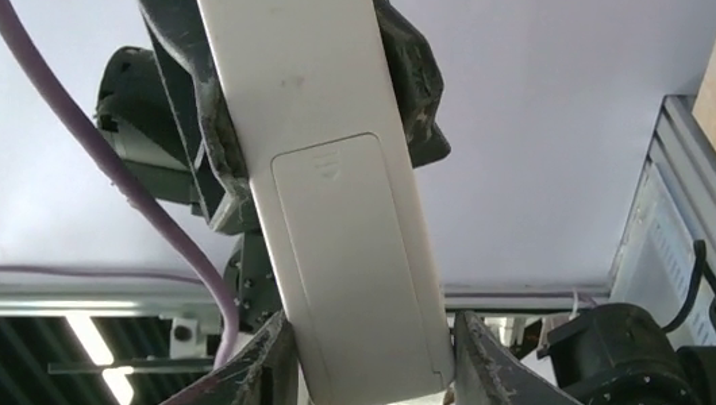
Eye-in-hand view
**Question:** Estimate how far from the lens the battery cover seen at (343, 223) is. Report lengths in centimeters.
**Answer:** Its depth is about 13 centimeters.

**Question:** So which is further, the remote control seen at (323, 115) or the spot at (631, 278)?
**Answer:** That's the spot at (631, 278).

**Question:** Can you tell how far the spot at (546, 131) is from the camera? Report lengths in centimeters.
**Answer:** Roughly 61 centimeters from the viewpoint.

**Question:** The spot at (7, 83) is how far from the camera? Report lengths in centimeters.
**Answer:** Close to 64 centimeters.

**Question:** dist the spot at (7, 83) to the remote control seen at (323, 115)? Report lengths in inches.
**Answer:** Best guess: 25 inches.

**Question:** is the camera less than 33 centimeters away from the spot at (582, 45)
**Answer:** nope

